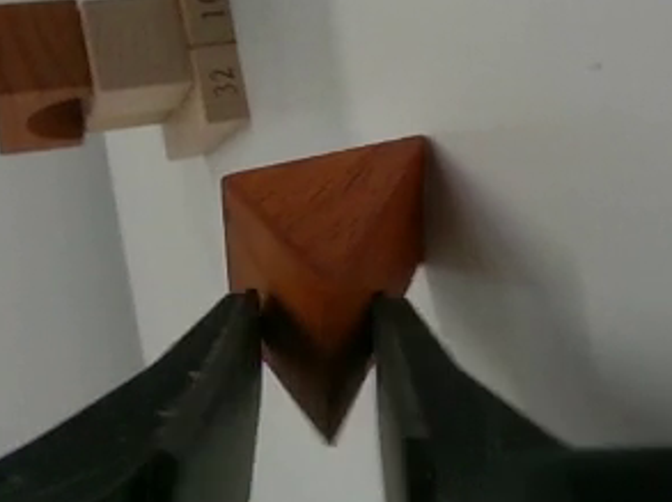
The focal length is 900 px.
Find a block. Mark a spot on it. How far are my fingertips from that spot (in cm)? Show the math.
Where the fingertips would meet: at (314, 319), depth ≈ 14.9 cm
Block: at (324, 230), depth ≈ 14.2 cm
Ahead = object depth − fingertip depth = 14.2 − 14.9 = -0.7 cm
Right of the fingertips ≈ 0.2 cm
Down from the fingertips ≈ -1.5 cm
Distance = √(ahead² + right² + down²) = √((-0.7)² + 0.2² + (-1.5)²) = 1.7 cm
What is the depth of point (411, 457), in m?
0.083
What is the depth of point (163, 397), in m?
0.099
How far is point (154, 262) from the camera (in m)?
0.510
